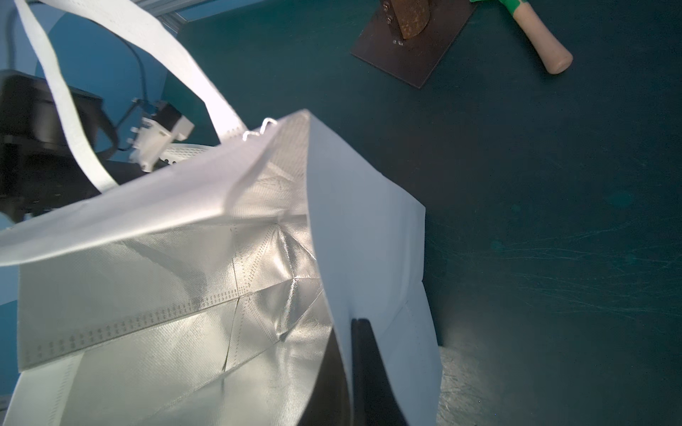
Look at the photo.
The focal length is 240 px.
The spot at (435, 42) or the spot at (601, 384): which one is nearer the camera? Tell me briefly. That would be the spot at (601, 384).
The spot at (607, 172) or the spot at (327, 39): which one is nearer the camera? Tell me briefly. That would be the spot at (607, 172).
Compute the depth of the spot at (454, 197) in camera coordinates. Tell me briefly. Depth: 29.9 cm.
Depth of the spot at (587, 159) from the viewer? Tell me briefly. Estimated at 25.1 cm.
